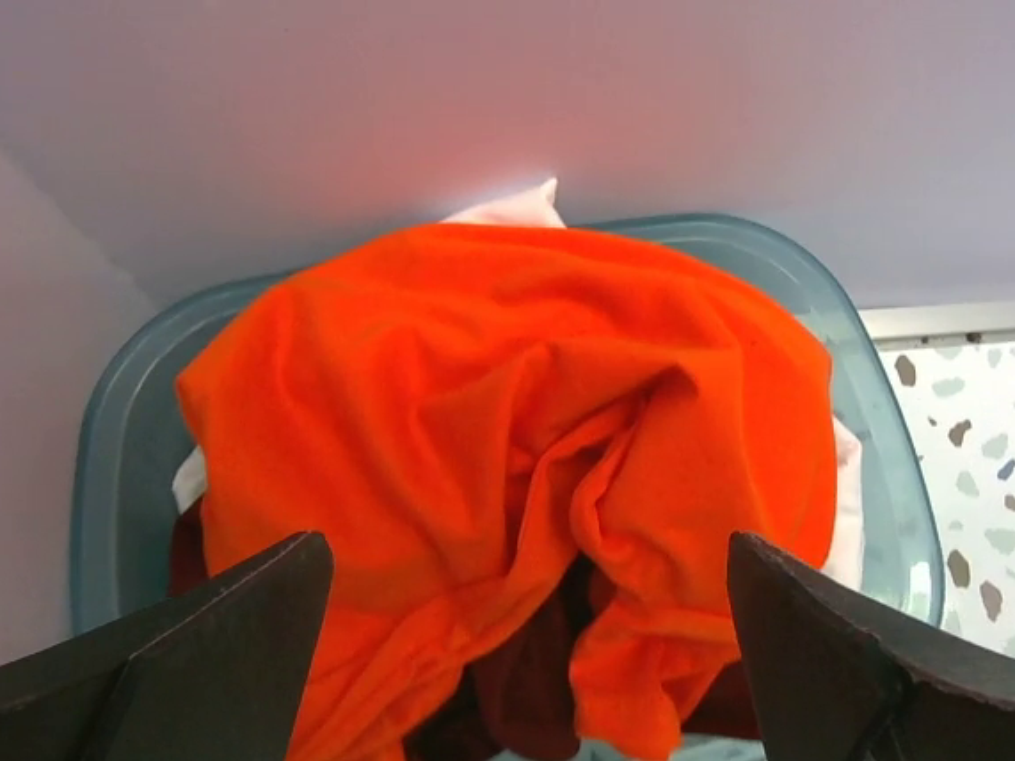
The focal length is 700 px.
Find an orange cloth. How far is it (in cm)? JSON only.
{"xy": [479, 404], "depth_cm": 23.4}
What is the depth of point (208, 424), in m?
0.260
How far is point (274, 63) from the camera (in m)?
0.227
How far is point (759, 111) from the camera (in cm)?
27.4
